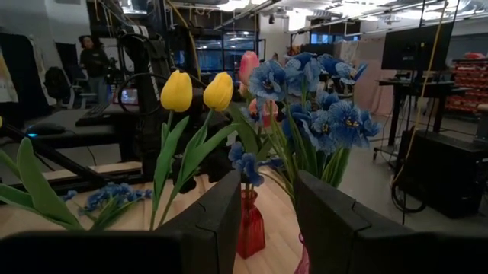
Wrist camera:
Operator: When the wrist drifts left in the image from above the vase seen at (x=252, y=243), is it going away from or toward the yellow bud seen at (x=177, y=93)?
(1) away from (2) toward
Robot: (2) toward
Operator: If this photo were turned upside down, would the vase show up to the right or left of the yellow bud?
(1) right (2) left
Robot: (2) left
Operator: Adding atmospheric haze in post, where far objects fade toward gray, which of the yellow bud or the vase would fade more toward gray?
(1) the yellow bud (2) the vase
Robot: (2) the vase
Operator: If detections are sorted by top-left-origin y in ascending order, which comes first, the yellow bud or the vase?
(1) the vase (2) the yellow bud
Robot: (2) the yellow bud
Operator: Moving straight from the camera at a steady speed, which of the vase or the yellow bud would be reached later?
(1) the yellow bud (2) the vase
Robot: (2) the vase
